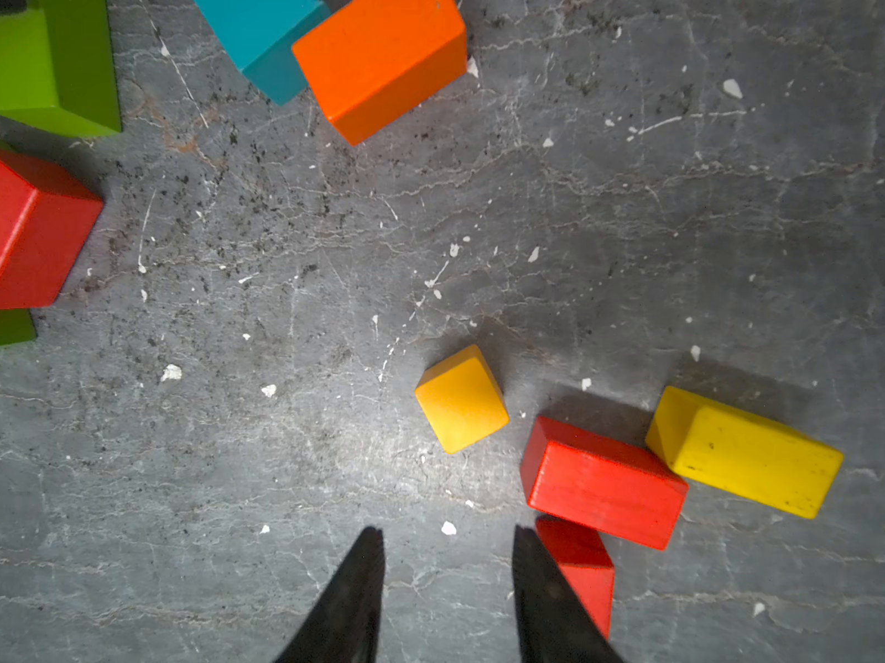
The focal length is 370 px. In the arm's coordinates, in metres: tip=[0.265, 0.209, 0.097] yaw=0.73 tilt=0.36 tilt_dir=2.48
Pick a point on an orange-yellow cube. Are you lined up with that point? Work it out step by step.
Orange-yellow cube: pixel (458, 394)
Spot straight below the gripper: (468, 448)
Offset right in the image ≈ -0.005 m
Offset up in the image ≈ 0.022 m
Image right, in the arm's axes = (cos(yaw), sin(yaw)) = (cos(0.73), sin(0.73)) = (0.745, 0.667)
Image up, in the arm's axes = (-sin(yaw), cos(yaw)) = (-0.667, 0.745)
Move = offset right × image right + offset up × image up = -0.005 × (0.745, 0.667) + 0.022 × (-0.667, 0.745) = (-0.018, 0.013) m
Goal = tip + move = (0.265, 0.209) + (-0.018, 0.013) = (0.247, 0.222) m
Distance to move = √((-0.018)² + 0.013²) = 0.022 m
Lined up (within 0.02 m)? 0.022 ≥ 0.02, so no
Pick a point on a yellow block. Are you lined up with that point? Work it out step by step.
Yellow block: pixel (732, 450)
Spot straight below the gripper: (468, 448)
Offset right in the image ≈ 0.104 m
Offset up in the image ≈ 0.002 m
Image right, in the arm's axes = (cos(yaw), sin(yaw)) = (cos(0.73), sin(0.73)) = (0.745, 0.667)
Image up, in the arm's axes = (-sin(yaw), cos(yaw)) = (-0.667, 0.745)
Move = offset right × image right + offset up × image up = 0.104 × (0.745, 0.667) + 0.002 × (-0.667, 0.745) = (0.076, 0.071) m
Goal = tip + move = (0.265, 0.209) + (0.076, 0.071) = (0.341, 0.280) m
Distance to move = √(0.076² + 0.071²) = 0.104 m
Lined up (within 0.02 m)? 0.104 ≥ 0.02, so no
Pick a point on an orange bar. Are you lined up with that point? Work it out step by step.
Orange bar: pixel (385, 53)
Spot straight below the gripper: (468, 448)
Offset right in the image ≈ -0.030 m
Offset up in the image ≈ 0.140 m
Image right, in the arm's axes = (cos(yaw), sin(yaw)) = (cos(0.73), sin(0.73)) = (0.745, 0.667)
Image up, in the arm's axes = (-sin(yaw), cos(yaw)) = (-0.667, 0.745)
Move = offset right × image right + offset up × image up = -0.030 × (0.745, 0.667) + 0.140 × (-0.667, 0.745) = (-0.116, 0.084) m
Goal = tip + move = (0.265, 0.209) + (-0.116, 0.084) = (0.149, 0.293) m
Distance to move = √((-0.116)² + 0.084²) = 0.143 m
Lined up (within 0.02 m)? 0.143 ≥ 0.02, so no
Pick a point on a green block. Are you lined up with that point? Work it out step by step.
Green block: pixel (46, 47)
Spot straight below the gripper: (468, 448)
Offset right in the image ≈ -0.162 m
Offset up in the image ≈ 0.146 m
Image right, in the arm's axes = (cos(yaw), sin(yaw)) = (cos(0.73), sin(0.73)) = (0.745, 0.667)
Image up, in the arm's axes = (-sin(yaw), cos(yaw)) = (-0.667, 0.745)
Move = offset right × image right + offset up × image up = -0.162 × (0.745, 0.667) + 0.146 × (-0.667, 0.745) = (-0.218, 0.001) m
Goal = tip + move = (0.265, 0.209) + (-0.218, 0.001) = (0.047, 0.210) m
Distance to move = √((-0.218)² + 0.001²) = 0.218 m
Lined up (within 0.02 m)? 0.218 ≥ 0.02, so no
